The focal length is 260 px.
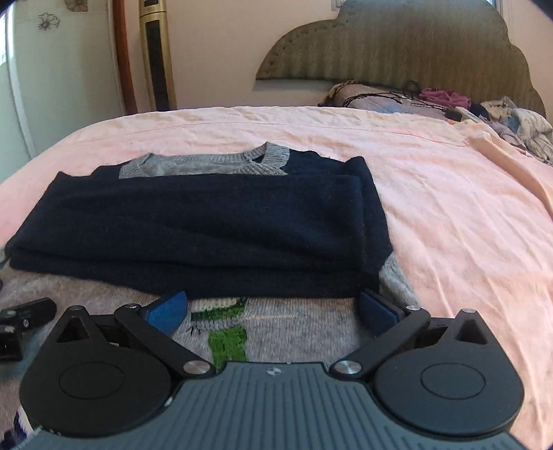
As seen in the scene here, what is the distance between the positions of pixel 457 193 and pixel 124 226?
32.2 cm

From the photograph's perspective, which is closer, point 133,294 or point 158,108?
point 133,294

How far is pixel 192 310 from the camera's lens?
135 millimetres

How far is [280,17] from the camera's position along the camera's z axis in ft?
2.957

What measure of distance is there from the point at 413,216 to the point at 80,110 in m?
1.288

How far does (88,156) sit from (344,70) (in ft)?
3.761

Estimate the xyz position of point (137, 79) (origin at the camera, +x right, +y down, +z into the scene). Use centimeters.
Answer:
(-75.6, -84.4, 110.2)

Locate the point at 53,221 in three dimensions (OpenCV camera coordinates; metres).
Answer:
(-0.210, -0.010, 0.179)

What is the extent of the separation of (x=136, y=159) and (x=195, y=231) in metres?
0.203

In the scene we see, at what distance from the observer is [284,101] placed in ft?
3.871

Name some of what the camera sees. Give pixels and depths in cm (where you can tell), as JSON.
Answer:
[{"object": "collar", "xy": [214, 159], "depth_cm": 29.3}, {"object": "gold tower fan", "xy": [156, 52], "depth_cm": 84.1}, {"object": "navy sleeves", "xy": [207, 225], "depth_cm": 17.3}, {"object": "white wardrobe", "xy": [52, 69]}, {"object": "padded headboard", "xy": [397, 52], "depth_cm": 92.3}]

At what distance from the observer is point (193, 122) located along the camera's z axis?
429 millimetres

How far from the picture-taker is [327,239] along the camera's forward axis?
0.158 meters

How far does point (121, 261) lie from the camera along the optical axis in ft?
0.505

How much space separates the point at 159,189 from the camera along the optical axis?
0.217 meters

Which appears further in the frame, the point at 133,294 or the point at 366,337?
the point at 133,294

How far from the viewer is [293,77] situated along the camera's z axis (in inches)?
42.41
